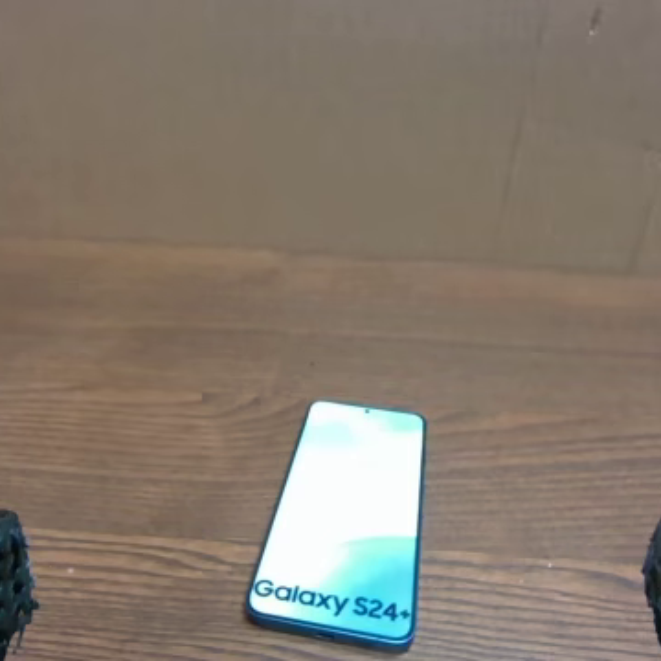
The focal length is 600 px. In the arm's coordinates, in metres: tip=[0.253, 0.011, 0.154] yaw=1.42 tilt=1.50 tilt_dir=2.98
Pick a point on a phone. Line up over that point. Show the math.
Phone: at (333, 586)
Spot straight below the gripper: below the image
Gap right in the image ≈ 0.018 m
Gap up in the image ≈ 0.110 m
Image right, in the arm's axes = (cos(yaw), sin(yaw)) = (cos(1.42), sin(1.42)) = (0.150, 0.989)
Image up, in the arm's axes = (-sin(yaw), cos(yaw)) = (-0.989, 0.150)
Move = gap right × image right + gap up × image up = 0.018 × (0.150, 0.989) + 0.110 × (-0.989, 0.150) = (-0.106, 0.034) m
Target = tip + move = (0.253, 0.011) + (-0.106, 0.034) = (0.147, 0.045) m
Distance to move = √((-0.106)² + 0.034²) = 0.111 m
Lined up already (within 0.02 m)? 0.111 ≥ 0.02, so no
